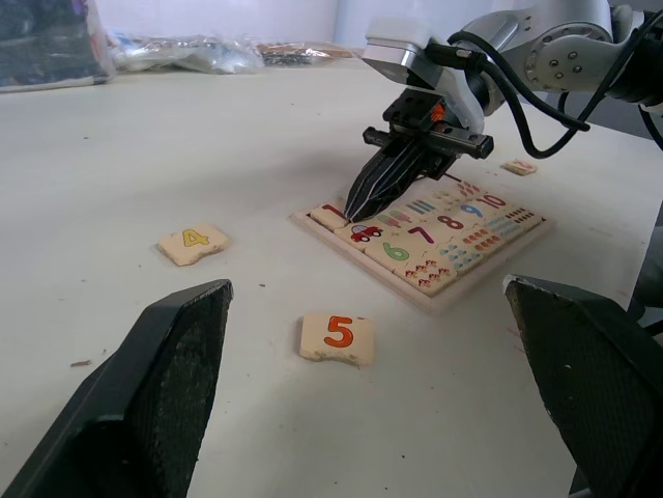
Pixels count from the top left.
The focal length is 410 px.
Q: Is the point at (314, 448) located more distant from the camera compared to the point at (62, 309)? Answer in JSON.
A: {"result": false}
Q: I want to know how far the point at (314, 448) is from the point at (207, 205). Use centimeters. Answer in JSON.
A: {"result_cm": 19.6}
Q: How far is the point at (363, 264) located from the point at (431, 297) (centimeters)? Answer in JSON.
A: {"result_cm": 4.7}
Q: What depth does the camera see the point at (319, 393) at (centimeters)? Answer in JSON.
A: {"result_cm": 17.7}
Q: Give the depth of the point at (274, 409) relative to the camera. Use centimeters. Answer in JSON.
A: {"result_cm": 16.7}
